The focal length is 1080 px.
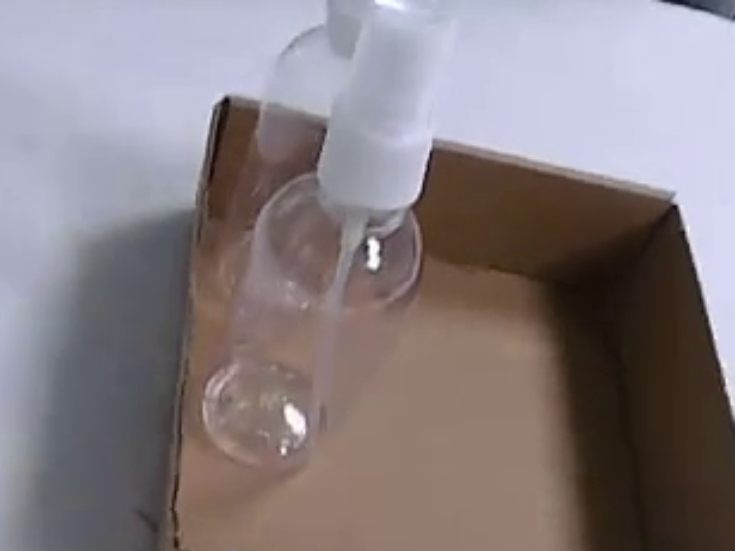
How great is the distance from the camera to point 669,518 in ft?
0.988

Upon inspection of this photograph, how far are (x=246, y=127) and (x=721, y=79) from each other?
0.727 ft

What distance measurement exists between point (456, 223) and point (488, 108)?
66mm

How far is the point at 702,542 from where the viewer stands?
0.288 m

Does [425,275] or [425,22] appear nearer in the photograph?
[425,22]

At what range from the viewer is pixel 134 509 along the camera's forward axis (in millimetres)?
273

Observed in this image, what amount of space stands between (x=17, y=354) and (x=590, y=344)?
0.174 metres

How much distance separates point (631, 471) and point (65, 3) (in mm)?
242

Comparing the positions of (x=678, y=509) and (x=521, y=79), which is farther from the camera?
(x=521, y=79)

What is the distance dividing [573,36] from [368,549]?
0.239m

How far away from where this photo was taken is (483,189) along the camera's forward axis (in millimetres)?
336

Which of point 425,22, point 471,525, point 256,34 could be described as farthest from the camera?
point 256,34

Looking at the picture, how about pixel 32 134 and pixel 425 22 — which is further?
pixel 32 134

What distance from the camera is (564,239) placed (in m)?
0.350

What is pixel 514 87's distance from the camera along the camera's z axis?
407 mm

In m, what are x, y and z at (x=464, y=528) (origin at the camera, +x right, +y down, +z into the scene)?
(0.027, 0.070, 0.293)

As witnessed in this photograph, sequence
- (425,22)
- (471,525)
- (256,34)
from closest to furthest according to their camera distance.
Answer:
1. (425,22)
2. (471,525)
3. (256,34)

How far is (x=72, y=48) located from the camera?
0.363m

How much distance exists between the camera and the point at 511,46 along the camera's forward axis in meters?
0.421

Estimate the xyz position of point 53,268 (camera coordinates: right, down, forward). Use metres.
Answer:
(-0.091, -0.002, 0.310)

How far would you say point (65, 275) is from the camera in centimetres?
30.9

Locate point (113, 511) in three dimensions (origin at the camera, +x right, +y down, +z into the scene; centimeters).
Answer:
(-6.5, 6.1, 27.1)

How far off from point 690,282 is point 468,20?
0.151m
